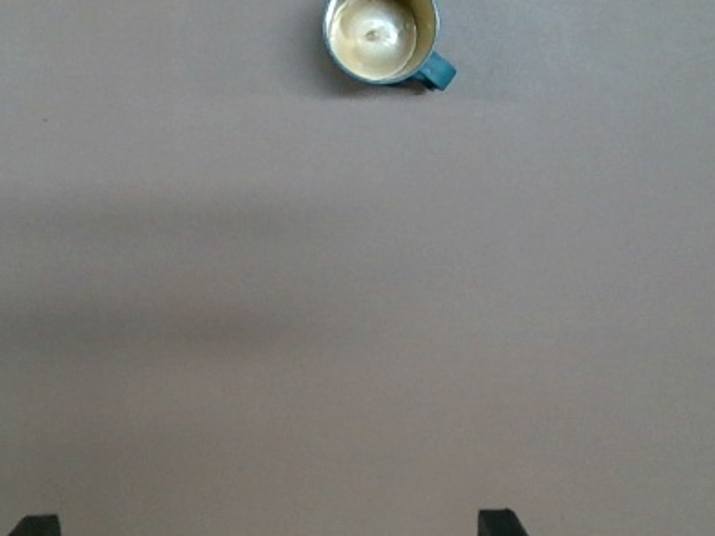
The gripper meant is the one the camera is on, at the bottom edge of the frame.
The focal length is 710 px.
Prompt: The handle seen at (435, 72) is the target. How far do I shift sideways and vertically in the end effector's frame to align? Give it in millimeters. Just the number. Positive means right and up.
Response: [101, 162]

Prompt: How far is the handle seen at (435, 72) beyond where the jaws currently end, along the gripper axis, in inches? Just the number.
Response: 15.2

